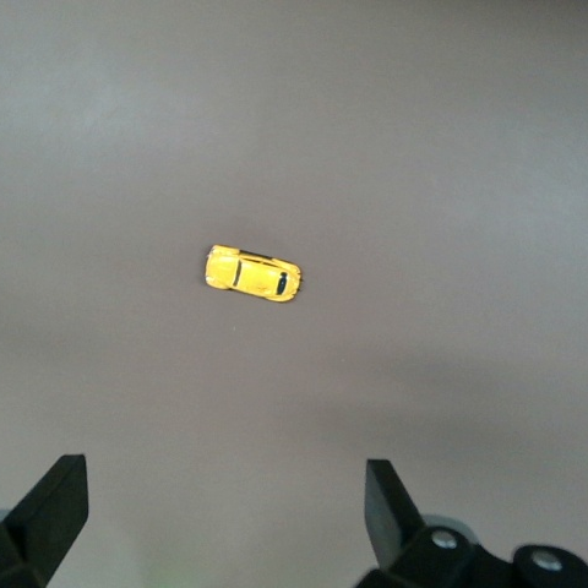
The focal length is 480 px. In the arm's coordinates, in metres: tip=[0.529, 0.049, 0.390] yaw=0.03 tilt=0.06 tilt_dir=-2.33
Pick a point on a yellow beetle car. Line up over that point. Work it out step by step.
Yellow beetle car: pixel (271, 278)
Spot straight below the gripper: (262, 297)
Offset right in the picture ~ 0.010 m
Offset up in the picture ~ 0.023 m
Picture right, in the arm's axes = (cos(yaw), sin(yaw)) = (cos(0.03), sin(0.03)) = (1.000, 0.030)
Picture up, in the arm's axes = (-sin(yaw), cos(yaw)) = (-0.030, 1.000)
Move = offset right * picture right + offset up * picture up = 0.010 * (1.000, 0.030) + 0.023 * (-0.030, 1.000) = (0.009, 0.023) m
Target = tip + move = (0.529, 0.049) + (0.009, 0.023) = (0.538, 0.072) m
Distance to move = sqrt(0.009**2 + 0.023**2) = 0.025 m
Lined up before moving (within 0.02 m)? 0.025 >= 0.02, so no
